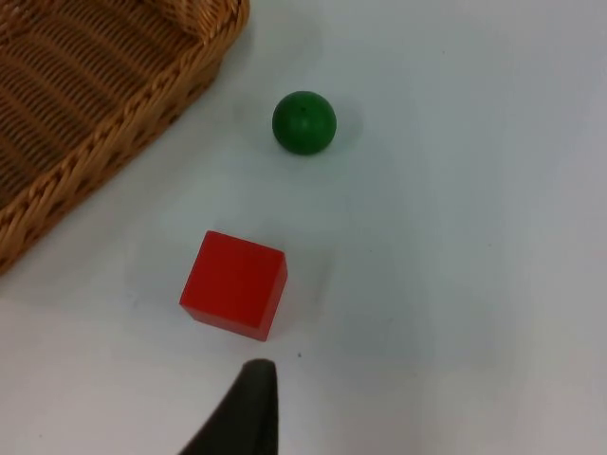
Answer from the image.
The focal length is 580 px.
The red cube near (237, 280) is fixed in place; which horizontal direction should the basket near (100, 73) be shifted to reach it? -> Right
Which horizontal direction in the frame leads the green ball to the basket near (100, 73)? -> Left
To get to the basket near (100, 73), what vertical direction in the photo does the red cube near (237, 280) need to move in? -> Up
